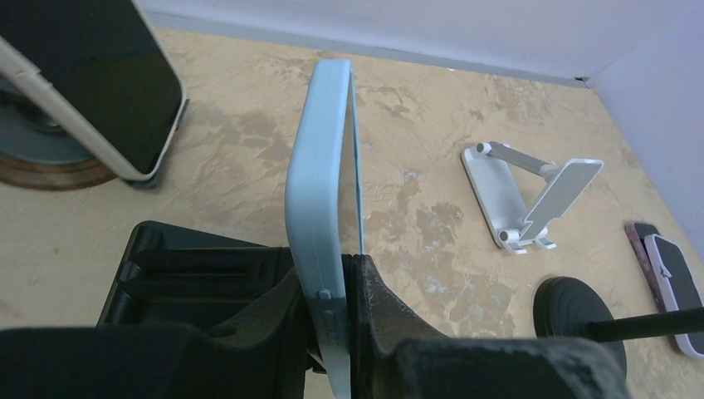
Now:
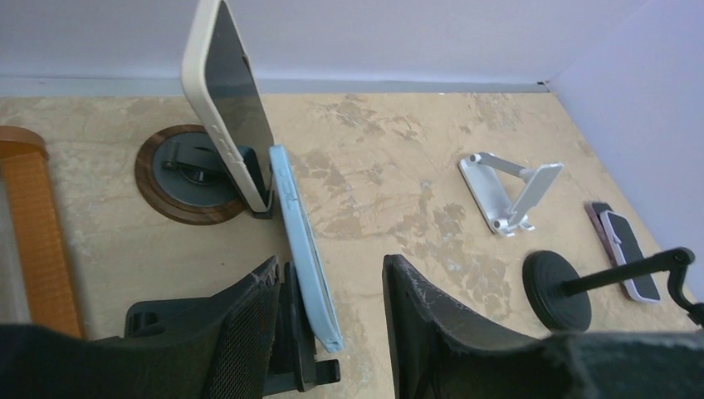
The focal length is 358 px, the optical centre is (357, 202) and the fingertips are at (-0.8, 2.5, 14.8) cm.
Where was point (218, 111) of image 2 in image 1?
out of view
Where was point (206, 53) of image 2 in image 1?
out of view
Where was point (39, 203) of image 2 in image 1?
out of view
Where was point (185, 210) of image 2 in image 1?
[5, 164]
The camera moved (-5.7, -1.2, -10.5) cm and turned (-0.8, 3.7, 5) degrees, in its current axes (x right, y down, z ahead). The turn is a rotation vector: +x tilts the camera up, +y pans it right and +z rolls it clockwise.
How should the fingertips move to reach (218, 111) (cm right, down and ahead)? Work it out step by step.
In image 1: out of view, so can't triangulate
Depth by eye ≈ 19.0 cm
Right of the camera = (x - centre x) * depth / focal length = (218 - 357) * 19.0 / 358 = -7.4 cm
Down from the camera = (y - centre y) * depth / focal length = (111 - 202) * 19.0 / 358 = -4.8 cm
Offset = (right, down, depth) - fingertips = (-7.4, -4.8, 19.0) - (-0.8, 2.5, 14.8) = (-6.6, -7.3, 4.2) cm
Between the fingers? no
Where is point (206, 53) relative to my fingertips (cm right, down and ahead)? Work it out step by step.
In image 1: out of view, so can't triangulate
Depth by eye ≈ 17.6 cm
Right of the camera = (x - centre x) * depth / focal length = (206 - 357) * 17.6 / 358 = -7.4 cm
Down from the camera = (y - centre y) * depth / focal length = (53 - 202) * 17.6 / 358 = -7.3 cm
Offset = (right, down, depth) - fingertips = (-7.4, -7.3, 17.6) - (-0.8, 2.5, 14.8) = (-6.6, -9.8, 2.8) cm
Between the fingers? no
